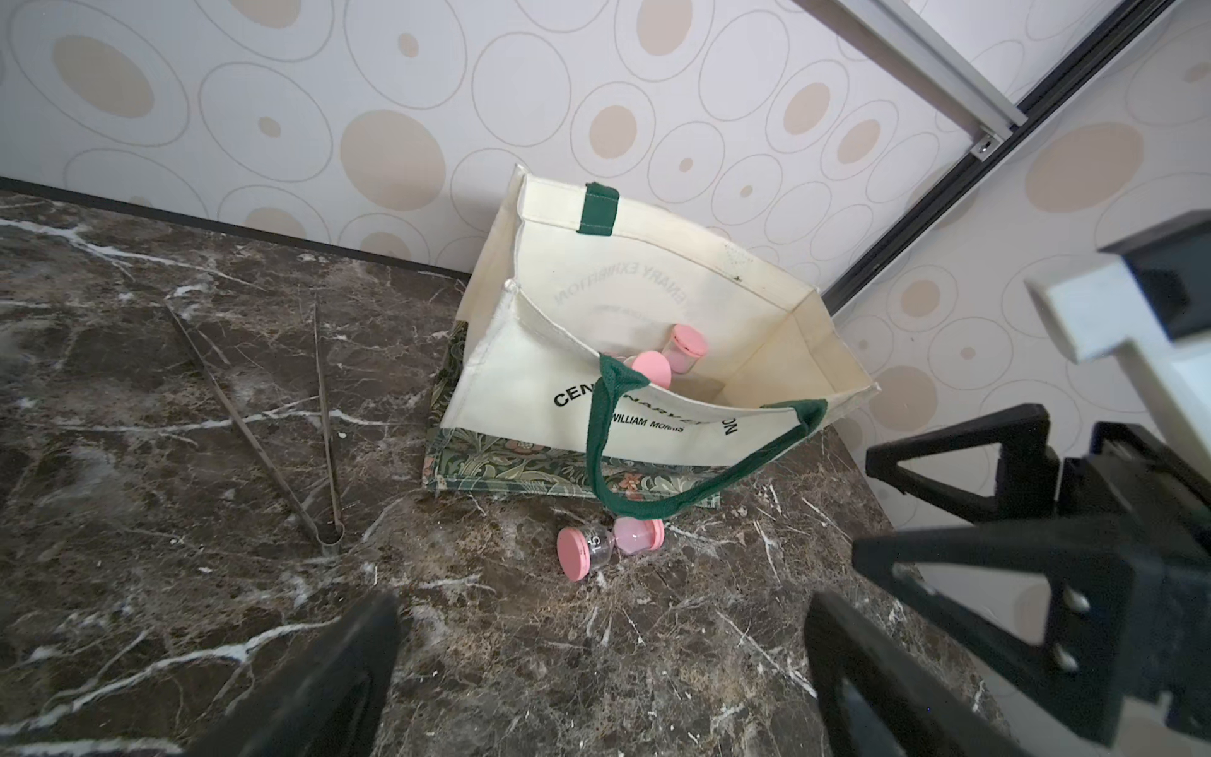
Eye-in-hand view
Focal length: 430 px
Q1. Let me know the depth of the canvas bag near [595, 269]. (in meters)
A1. 0.395m, roughly.

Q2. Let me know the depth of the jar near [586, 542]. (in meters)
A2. 0.370m, roughly.

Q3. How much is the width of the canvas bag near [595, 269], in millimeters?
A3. Approximately 313mm.

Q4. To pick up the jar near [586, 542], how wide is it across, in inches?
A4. About 1.9in across.

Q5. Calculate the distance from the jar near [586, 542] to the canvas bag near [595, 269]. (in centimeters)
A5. I get 23.0cm.

